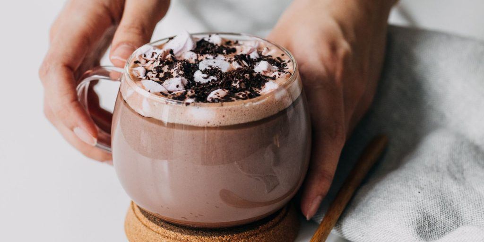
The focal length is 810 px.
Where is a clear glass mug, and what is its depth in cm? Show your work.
Pixel: (207, 149)
Endpoints: (99, 139), (307, 160)
Span in the image = sqrt((307 - 99)**2 + (160 - 139)**2) = 209 px
Real span ~ 10.9 cm
Depth = focal length * real span / span in the image = 810 * 10.9 / 209 = 42.2 cm
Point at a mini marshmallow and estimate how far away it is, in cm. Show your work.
Pixel: (214, 64)
Endpoints: (199, 64), (229, 65)
Span in the image = sqrt((229 - 199)**2 + (65 - 64)**2) = 30 px
Real span ~ 1.7 cm
Depth = focal length * real span / span in the image = 810 * 1.7 / 30 = 45.9 cm
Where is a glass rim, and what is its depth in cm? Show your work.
Pixel: (211, 104)
Endpoints: (122, 80), (297, 71)
Span in the image = sqrt((297 - 122)**2 + (80 - 71)**2) = 175 px
Real span ~ 9.0 cm
Depth = focal length * real span / span in the image = 810 * 9.0 / 175 = 41.7 cm
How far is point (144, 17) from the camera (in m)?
0.520
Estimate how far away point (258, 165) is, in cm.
41.6
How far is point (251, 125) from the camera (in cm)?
40.6
